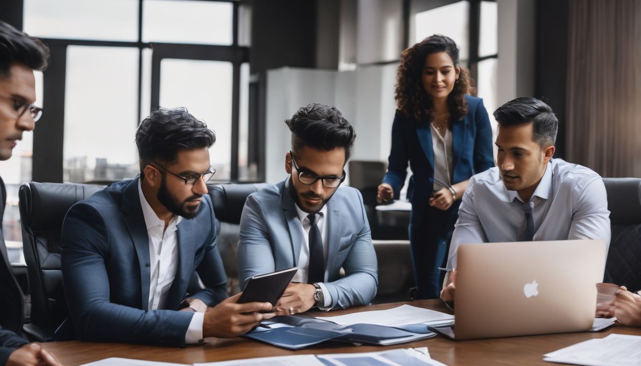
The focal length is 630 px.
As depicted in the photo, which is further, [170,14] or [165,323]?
[170,14]

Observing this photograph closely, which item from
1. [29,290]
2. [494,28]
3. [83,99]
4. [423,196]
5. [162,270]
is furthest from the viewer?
[83,99]

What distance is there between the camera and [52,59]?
7.44m

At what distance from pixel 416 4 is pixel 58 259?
532cm

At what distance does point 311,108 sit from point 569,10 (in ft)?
11.5

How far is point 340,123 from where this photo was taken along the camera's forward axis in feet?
6.87

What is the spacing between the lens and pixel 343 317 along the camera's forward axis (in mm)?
1704

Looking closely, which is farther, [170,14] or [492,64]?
[170,14]

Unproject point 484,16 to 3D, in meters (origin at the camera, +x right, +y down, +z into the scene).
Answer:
(1.52, -1.55, 5.83)

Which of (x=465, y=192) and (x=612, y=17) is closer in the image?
(x=465, y=192)

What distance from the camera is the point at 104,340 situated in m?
1.48

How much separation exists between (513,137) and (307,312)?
931mm

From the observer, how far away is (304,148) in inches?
81.3

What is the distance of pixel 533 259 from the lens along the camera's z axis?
4.80ft

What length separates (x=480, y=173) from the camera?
233cm

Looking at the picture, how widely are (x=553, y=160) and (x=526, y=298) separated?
101 centimetres

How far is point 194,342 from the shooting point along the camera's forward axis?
1434mm

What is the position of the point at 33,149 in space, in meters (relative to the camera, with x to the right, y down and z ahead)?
(-3.32, -0.39, 7.34)

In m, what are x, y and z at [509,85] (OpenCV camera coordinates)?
(1.54, -0.79, 5.12)

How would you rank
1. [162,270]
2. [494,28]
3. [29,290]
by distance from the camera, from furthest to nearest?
[494,28] → [29,290] → [162,270]

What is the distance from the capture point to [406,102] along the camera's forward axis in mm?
2895

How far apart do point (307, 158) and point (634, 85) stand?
3.30 m

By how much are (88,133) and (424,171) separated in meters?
6.02
